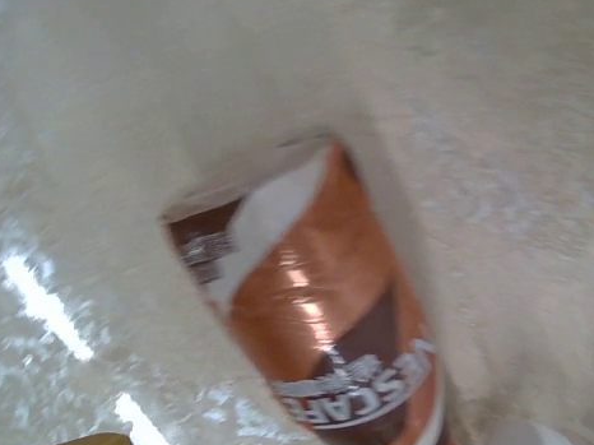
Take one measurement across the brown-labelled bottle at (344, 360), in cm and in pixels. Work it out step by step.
True span ≈ 5.2 cm
Edges: (273, 395), (428, 320)
Span in the image = √((428 - 273)² + (395 - 320)²) = 172 px
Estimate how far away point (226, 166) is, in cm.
17.6
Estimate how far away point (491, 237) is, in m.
0.205
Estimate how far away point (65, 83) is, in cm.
16.0
